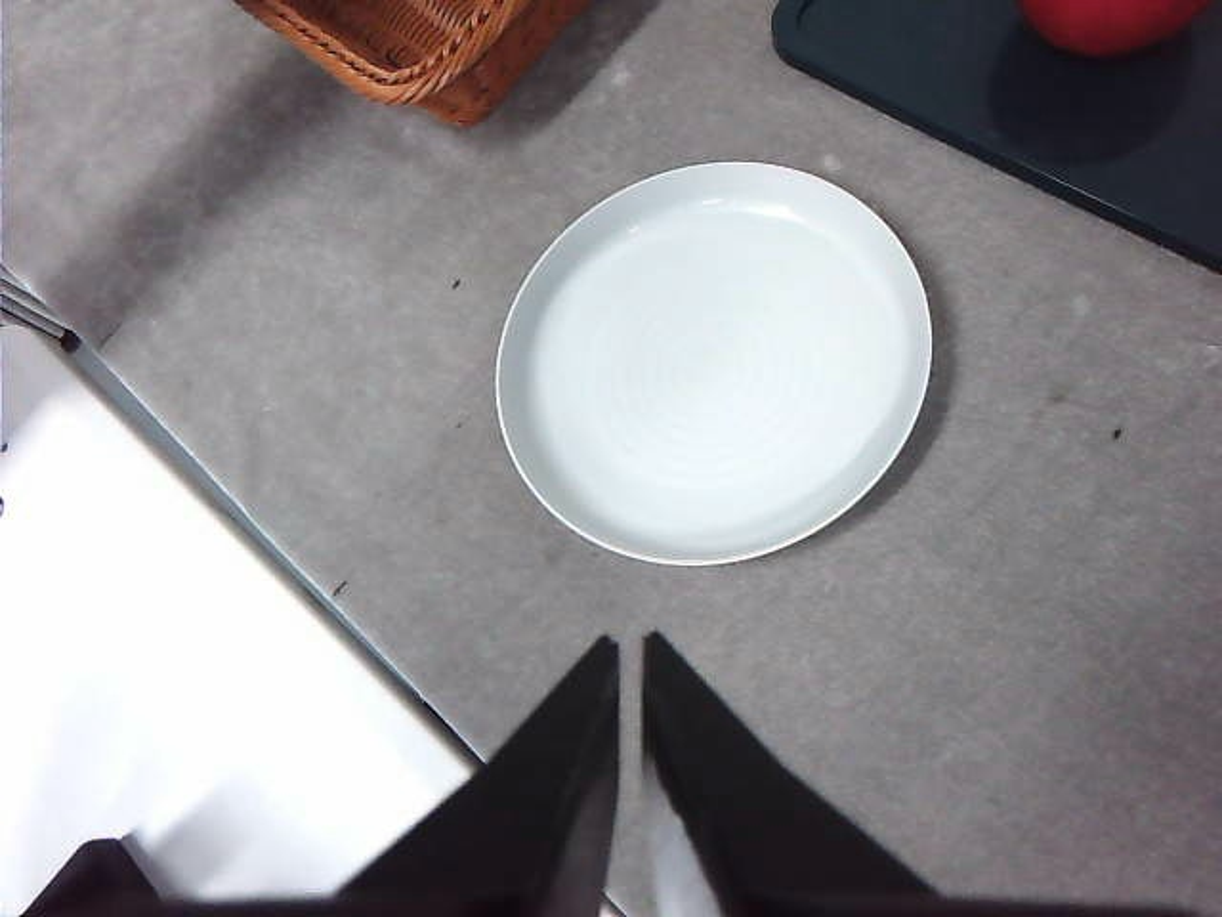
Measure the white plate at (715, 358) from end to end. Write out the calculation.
Actual span ≈ 18.4 cm
Opposite edges: (515, 463), (911, 265)
Span in pixels = √((911 - 515)² + (463 - 265)²) = 443 px
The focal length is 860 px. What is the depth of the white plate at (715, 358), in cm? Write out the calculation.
Distance = focal length · actual span / span in pixels = 860 · 18.4 / 443 = 35.7 cm
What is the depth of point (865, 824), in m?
0.305
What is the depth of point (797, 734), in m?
0.320
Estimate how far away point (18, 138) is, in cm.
56.6
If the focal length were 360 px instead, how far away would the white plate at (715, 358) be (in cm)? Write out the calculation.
Distance = focal length · actual span / span in pixels = 360 · 18.4 / 443 = 15.0 cm
